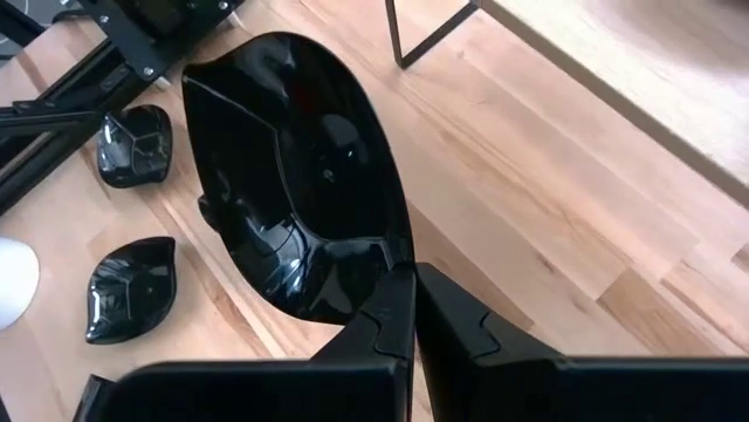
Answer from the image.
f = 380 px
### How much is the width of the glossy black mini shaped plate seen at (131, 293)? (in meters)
It's about 0.078 meters across.

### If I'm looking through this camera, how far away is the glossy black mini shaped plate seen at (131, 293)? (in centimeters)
33.5 centimeters, roughly.

